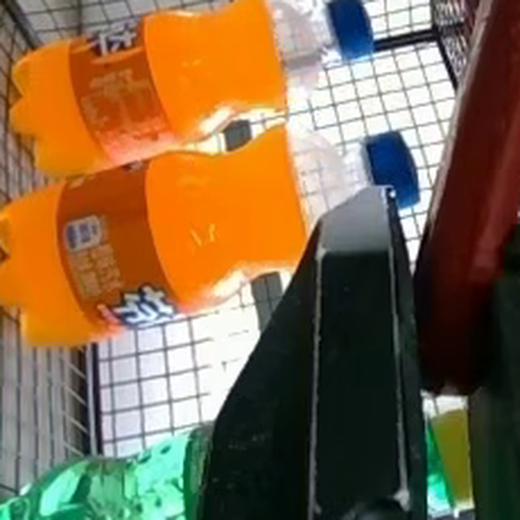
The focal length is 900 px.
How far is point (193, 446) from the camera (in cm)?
28.1
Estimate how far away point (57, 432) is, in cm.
35.1
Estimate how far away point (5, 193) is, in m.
0.360
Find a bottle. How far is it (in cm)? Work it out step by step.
Location: (141, 89)
Opposite edges: (15, 126), (370, 20)
Size in pixels = √((370 - 15)² + (126 - 20)²) = 370 px
Actual size ≈ 16.4 cm
Depth = focal length · actual size / size in pixels = 900 · 16.4 / 370 = 39.9 cm
